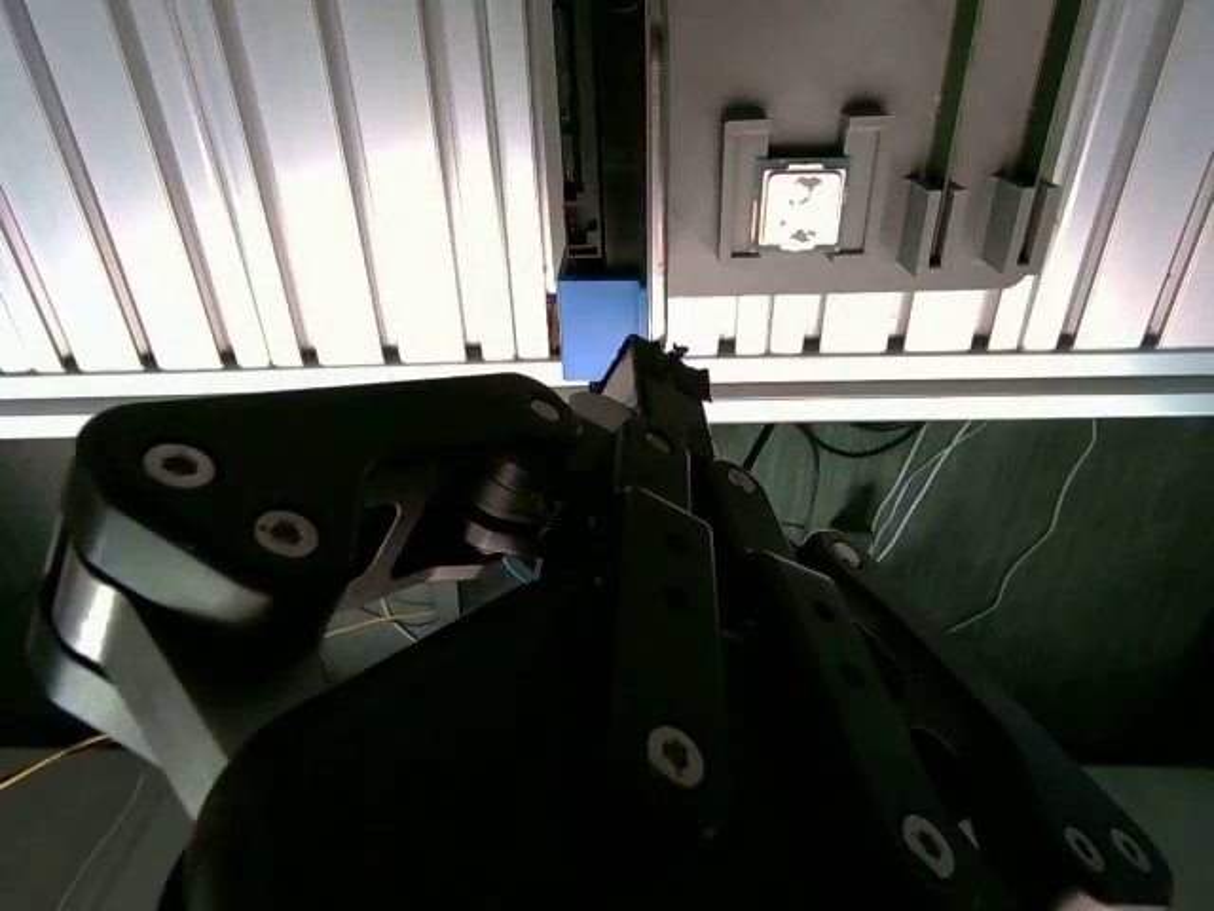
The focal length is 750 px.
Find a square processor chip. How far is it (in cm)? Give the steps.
Location: (803, 190)
Edges: (800, 160), (800, 251)
Span in pixels = 251 - 160 = 91 px
Physical span ≈ 3.5 cm
Distance = focal length * physical span / span in pixels = 750 * 3.5 / 91 = 28.8 cm
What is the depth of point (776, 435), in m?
1.323
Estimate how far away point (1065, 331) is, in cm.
35.0
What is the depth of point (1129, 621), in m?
1.561
